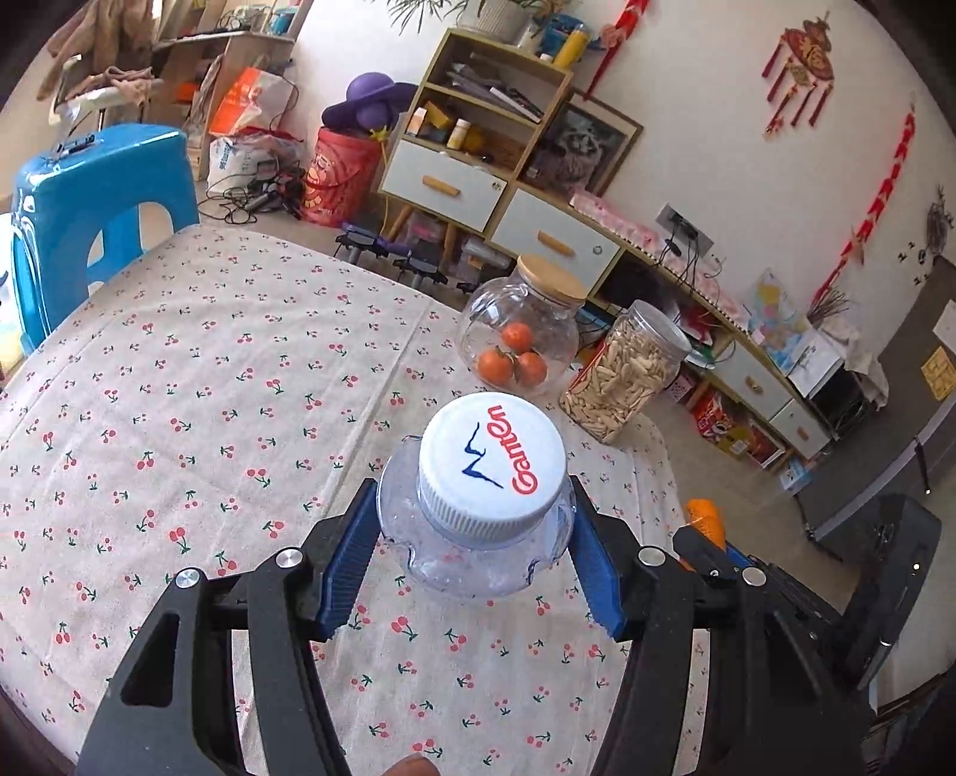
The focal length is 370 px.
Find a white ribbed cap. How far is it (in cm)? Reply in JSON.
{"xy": [493, 473], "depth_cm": 8.3}
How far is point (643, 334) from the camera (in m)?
0.35
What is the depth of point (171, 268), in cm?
30.9
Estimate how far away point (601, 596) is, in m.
0.07
